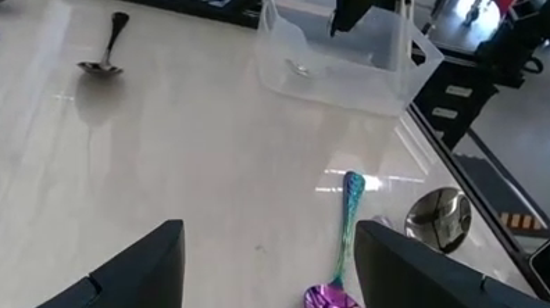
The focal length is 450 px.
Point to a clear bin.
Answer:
(338, 61)

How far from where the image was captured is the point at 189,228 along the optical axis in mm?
309

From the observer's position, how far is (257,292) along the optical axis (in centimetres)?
28.6

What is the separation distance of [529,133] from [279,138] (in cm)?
297.4

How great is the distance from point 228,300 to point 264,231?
0.072 m

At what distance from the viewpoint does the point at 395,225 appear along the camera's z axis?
1.295 feet

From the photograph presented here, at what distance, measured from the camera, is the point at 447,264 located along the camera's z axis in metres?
0.083

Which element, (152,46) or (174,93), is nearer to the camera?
(174,93)

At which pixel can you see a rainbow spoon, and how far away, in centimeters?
[339,297], 28.6 centimeters

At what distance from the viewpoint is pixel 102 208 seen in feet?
0.967

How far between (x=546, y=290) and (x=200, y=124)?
32.0cm

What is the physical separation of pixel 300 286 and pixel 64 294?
252mm

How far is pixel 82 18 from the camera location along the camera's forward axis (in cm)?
50.4

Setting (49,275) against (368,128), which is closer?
(49,275)

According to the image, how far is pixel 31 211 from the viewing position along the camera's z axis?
272 mm

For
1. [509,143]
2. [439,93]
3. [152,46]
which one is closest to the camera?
[152,46]

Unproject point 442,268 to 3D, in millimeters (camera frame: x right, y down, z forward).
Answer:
(29, 20, 81)

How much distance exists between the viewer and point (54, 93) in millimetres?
377

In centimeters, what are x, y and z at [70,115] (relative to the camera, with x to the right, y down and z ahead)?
(-17.2, -3.2, 36.2)
